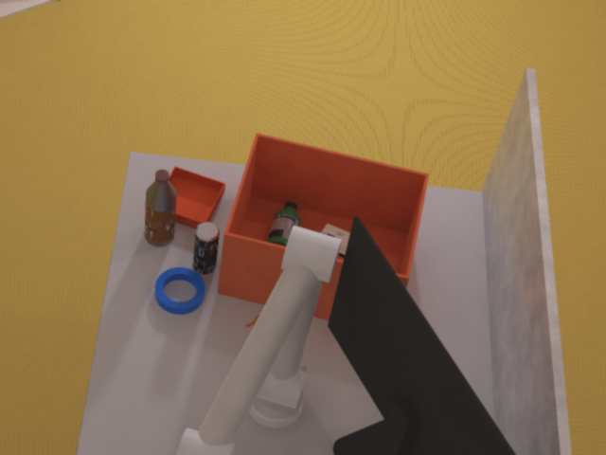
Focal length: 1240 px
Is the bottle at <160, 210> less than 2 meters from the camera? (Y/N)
N.
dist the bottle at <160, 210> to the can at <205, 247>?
About 0.13 meters.
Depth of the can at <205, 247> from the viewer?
About 2.73 meters.
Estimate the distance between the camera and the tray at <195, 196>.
About 2.94 meters.
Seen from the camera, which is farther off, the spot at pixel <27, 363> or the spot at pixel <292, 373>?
The spot at pixel <27, 363>.
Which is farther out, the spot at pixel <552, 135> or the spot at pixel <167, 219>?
The spot at pixel <552, 135>.
